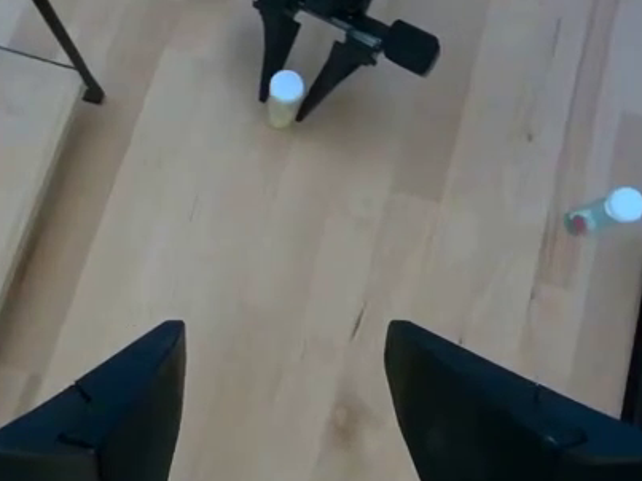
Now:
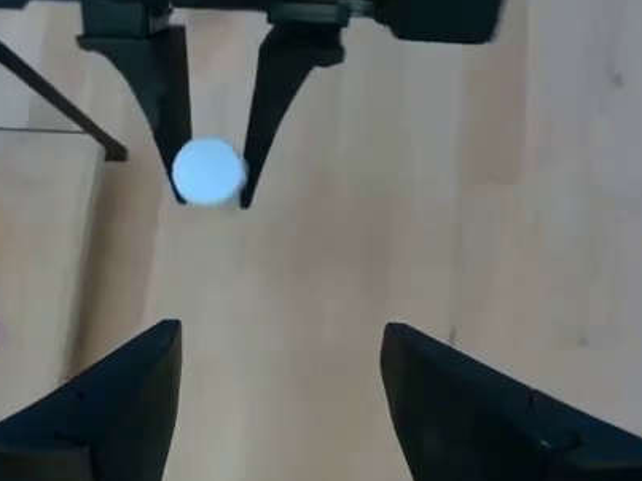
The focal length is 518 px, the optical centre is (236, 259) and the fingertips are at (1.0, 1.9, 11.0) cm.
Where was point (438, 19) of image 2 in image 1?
[402, 53]
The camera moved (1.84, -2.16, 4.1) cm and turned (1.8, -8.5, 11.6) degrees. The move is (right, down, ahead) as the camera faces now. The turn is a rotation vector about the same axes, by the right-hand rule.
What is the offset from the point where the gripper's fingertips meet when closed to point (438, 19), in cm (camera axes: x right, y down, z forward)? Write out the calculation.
In image 1: (402, 53)
Lens distortion: small
Without the rotation = (402, 53) rotated by (-1.8, 8.5, -11.6) degrees = (442, 23)
Disparity in x = 442 - 438 = 4 px, too small to triangulate
Estimated depth ≈ 16.4 cm
Right of the camera = (x - centre x) · depth / focal length = (438 - 236) · 16.4 / 518 = 6.4 cm
Down from the camera = (y - centre y) · depth / focal length = (19 - 259) · 16.4 / 518 = -7.6 cm
Offset = (right, down, depth) - fingertips = (6.4, -7.6, 16.4) - (1.0, 1.9, 11.0) = (5.4, -9.5, 5.4) cm
Would closing now pinch that exact spot? no
